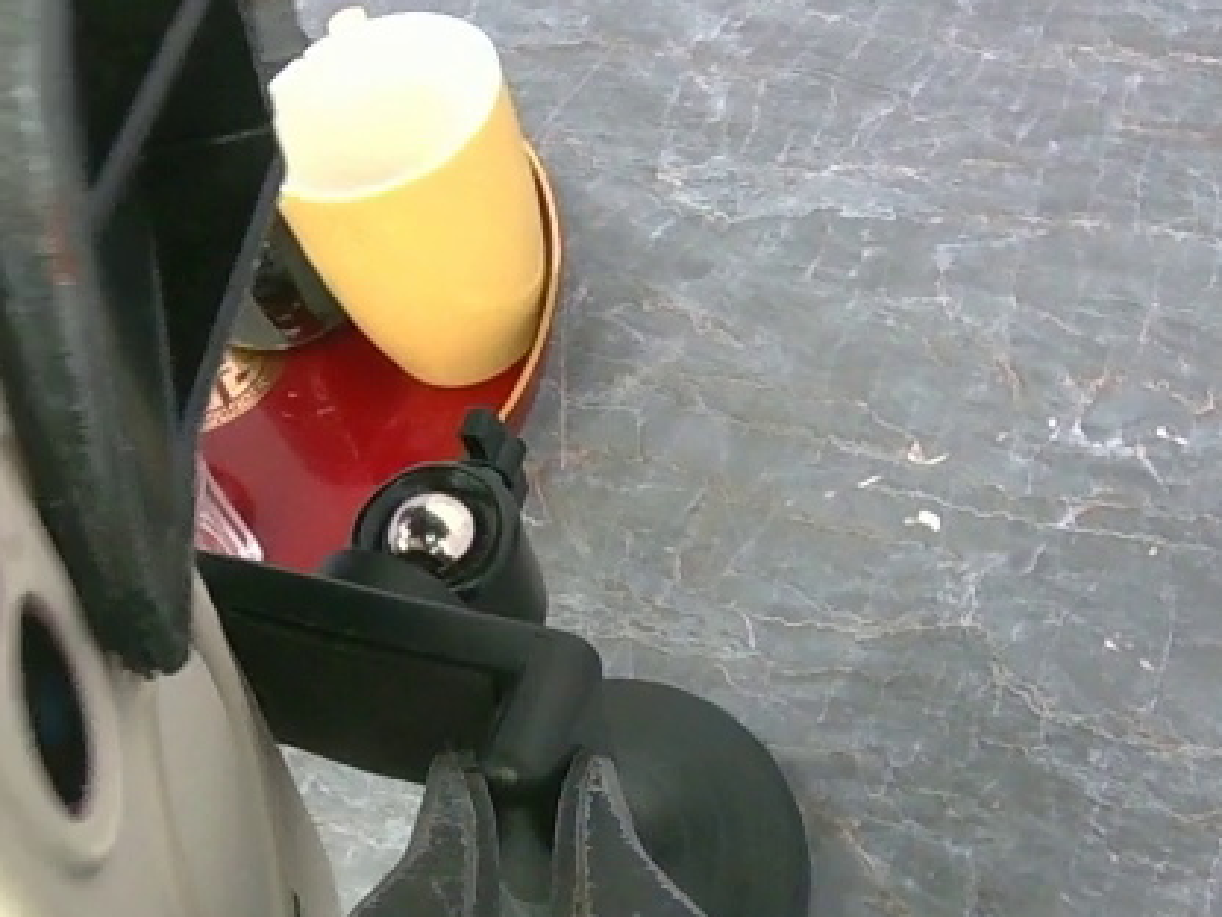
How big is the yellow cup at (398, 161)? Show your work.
Actual span ≈ 12.3 cm
Edge pixels: (362, 13), (455, 387)
Span in the image = sqrt((455 - 362)^2 + (387 - 13)^2) = 385 px
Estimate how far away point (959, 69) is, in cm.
44.1
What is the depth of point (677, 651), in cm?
35.4
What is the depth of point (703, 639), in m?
0.354
